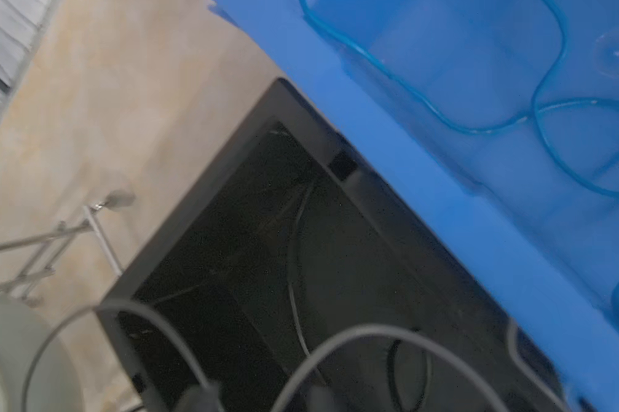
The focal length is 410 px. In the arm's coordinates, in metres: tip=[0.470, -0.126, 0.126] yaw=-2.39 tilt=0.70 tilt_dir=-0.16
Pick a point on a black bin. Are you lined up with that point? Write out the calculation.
Black bin: at (222, 220)
Spot straight below the gripper: (360, 295)
Gap right in the image ≈ -0.042 m
Gap up in the image ≈ 0.034 m
Image right, in the arm's axes = (cos(yaw), sin(yaw)) = (cos(-2.39), sin(-2.39)) = (-0.731, -0.683)
Image up, in the arm's axes = (-sin(yaw), cos(yaw)) = (0.683, -0.731)
Move = gap right × image right + gap up × image up = -0.042 × (-0.731, -0.683) + 0.034 × (0.683, -0.731) = (0.054, 0.004) m
New position = tip + move = (0.470, -0.126) + (0.054, 0.004) = (0.524, -0.122) m
Distance to move = √(0.054² + 0.004²) = 0.054 m
Lined up (within 0.02 m)? 0.054 ≥ 0.02, so no
